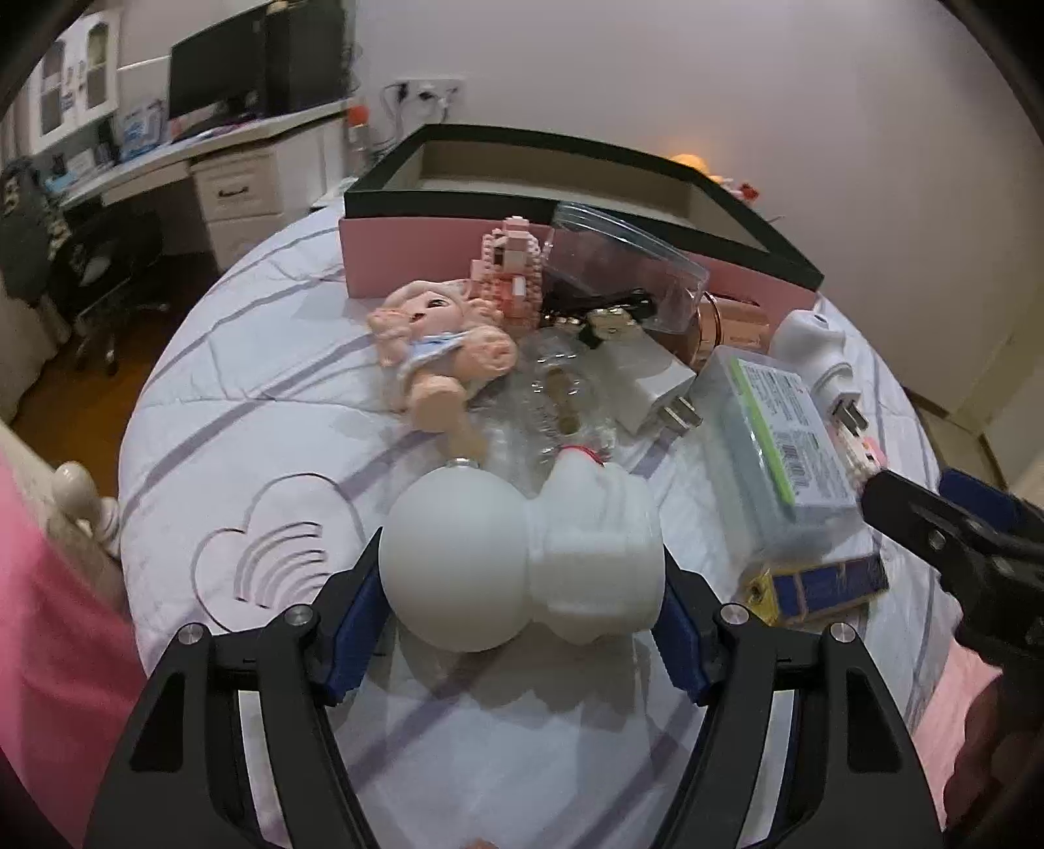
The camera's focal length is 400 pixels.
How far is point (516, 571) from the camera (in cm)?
8.1
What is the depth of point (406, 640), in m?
0.096
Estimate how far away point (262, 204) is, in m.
0.779
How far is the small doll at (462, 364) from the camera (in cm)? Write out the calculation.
Physical size: about 4.0 cm
Endpoints: (395, 385), (516, 348)
Size in pixels = sqrt((516 - 395)^2 + (385 - 348)^2) = 127 px
Distance from the camera = focal length * physical size / size in pixels = 400 * 4.0 / 127 = 12.6 cm
